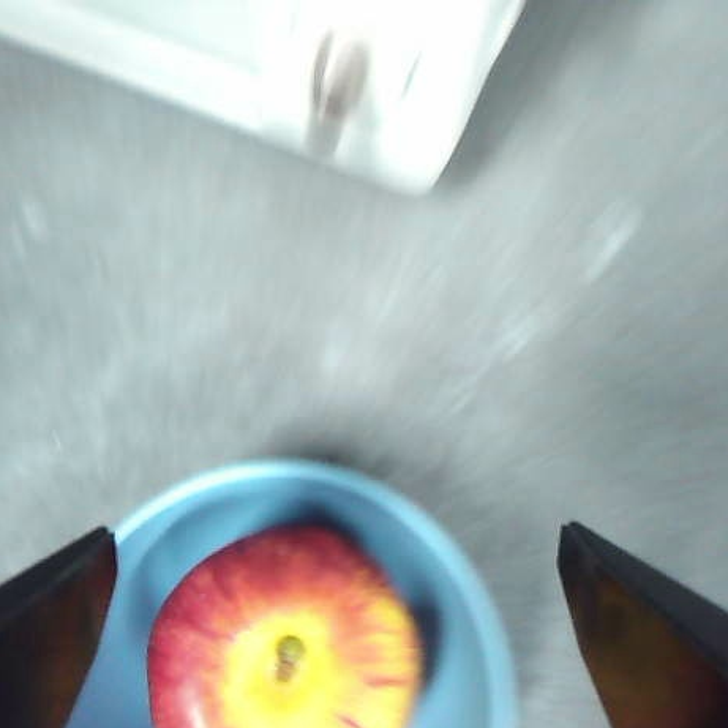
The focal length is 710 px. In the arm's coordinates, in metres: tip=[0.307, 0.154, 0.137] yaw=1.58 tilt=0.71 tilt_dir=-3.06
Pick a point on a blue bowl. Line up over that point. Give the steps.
Blue bowl: pixel (463, 719)
Spot straight below the gripper: (352, 572)
Error right in the picture ≈ 0.029 m
Error up in the picture ≈ -0.035 m
Picture right, in the arm's axes = (cos(yaw), sin(yaw)) = (cos(1.58), sin(1.58)) = (-0.009, 1.000)
Picture up, in the arm's axes = (-sin(yaw), cos(yaw)) = (-1.000, -0.009)
Move = error right × picture right + error up × picture up = 0.029 × (-0.009, 1.000) + (-0.035) × (-1.000, -0.009) = (0.035, 0.029) m
Target = tip + move = (0.307, 0.154) + (0.035, 0.029) = (0.342, 0.183) m
Length of the move = √(0.035² + 0.029²) = 0.045 m
Lined up before moving (within 0.02 m)? 0.045 ≥ 0.02, so no
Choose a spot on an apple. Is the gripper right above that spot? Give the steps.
Apple: pixel (285, 654)
Spot straight below the gripper: (352, 572)
Error right in the picture ≈ -0.016 m
Error up in the picture ≈ -0.019 m
Picture right, in the arm's axes = (cos(yaw), sin(yaw)) = (cos(1.58), sin(1.58)) = (-0.009, 1.000)
Picture up, in the arm's axes = (-sin(yaw), cos(yaw)) = (-1.000, -0.009)
Move = error right × picture right + error up × picture up = -0.016 × (-0.009, 1.000) + (-0.019) × (-1.000, -0.009) = (0.019, -0.016) m
Target = tip + move = (0.307, 0.154) + (0.019, -0.016) = (0.326, 0.138) m
Length of the move = √(0.019² + (-0.016)²) = 0.025 m
Lined up (within 0.02 m)? 0.025 ≥ 0.02, so no
